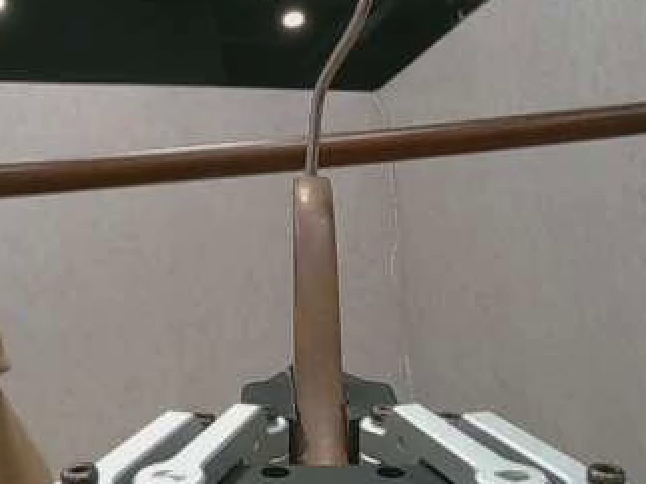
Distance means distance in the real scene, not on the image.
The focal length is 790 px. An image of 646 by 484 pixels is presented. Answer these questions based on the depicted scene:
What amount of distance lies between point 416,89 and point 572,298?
2.914ft

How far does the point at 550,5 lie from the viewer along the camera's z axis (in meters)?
1.933

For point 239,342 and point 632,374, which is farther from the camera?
point 239,342

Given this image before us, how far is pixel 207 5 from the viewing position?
4.210m

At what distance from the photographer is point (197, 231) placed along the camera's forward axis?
7.672 ft

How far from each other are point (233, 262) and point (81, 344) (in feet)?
1.669

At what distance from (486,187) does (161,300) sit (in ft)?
3.187

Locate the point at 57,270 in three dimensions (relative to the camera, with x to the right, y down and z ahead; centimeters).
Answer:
(-74.0, 7.7, 214.9)

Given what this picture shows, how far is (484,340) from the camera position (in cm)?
222.3

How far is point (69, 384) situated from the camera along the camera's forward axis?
6.887 feet

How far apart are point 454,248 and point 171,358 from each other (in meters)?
0.880

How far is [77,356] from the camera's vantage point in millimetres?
2124

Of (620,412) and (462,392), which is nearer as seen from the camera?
(620,412)

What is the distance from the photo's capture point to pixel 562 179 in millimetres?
1927

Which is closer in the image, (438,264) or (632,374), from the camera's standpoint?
(632,374)

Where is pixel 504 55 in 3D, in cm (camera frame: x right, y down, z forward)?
(48.2, -49.8, 210.1)

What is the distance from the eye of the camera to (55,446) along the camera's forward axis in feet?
6.714

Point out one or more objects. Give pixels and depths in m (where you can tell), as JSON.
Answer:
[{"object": "clothes rack", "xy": [247, 155], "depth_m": 0.514}, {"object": "wooden hanger", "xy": [317, 316]}]
